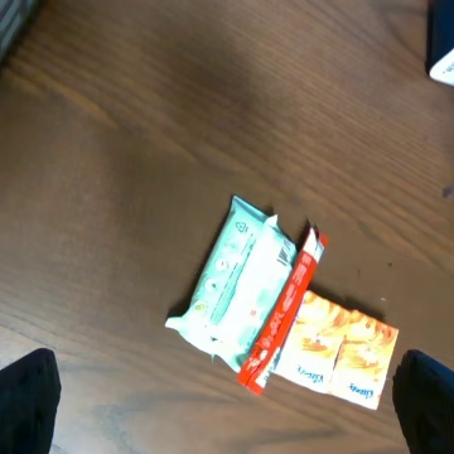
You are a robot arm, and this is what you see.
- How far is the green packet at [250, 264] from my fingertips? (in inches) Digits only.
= 9.6
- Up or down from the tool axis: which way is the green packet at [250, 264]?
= down
